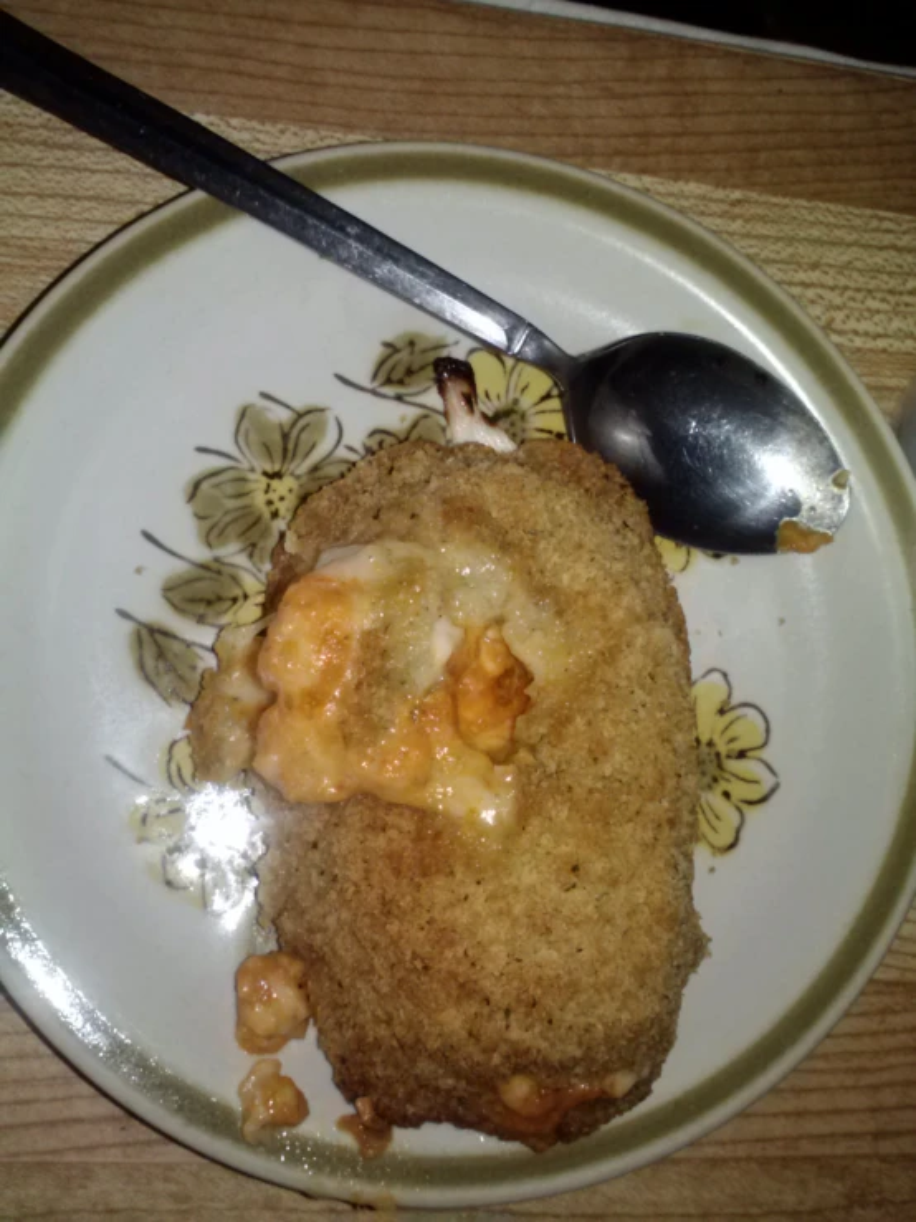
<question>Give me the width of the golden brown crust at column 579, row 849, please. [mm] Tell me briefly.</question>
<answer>Close to 78 millimeters.</answer>
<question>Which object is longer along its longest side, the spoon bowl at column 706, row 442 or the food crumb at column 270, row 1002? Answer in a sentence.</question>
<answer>The spoon bowl is bigger in reality.</answer>
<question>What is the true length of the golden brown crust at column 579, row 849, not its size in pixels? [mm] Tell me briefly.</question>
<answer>Roughly 127 millimeters at its longest.</answer>
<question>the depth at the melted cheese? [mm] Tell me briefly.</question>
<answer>236 millimeters, roughly.</answer>
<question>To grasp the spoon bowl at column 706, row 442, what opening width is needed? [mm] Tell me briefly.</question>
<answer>Just about 40 millimeters.</answer>
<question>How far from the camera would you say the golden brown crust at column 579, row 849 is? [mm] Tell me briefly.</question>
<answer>About 240 millimeters.</answer>
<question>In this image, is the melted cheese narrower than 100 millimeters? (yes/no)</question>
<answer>Yes</answer>
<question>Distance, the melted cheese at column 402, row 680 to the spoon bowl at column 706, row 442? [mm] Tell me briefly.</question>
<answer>Roughly 90 millimeters in a straight line.</answer>
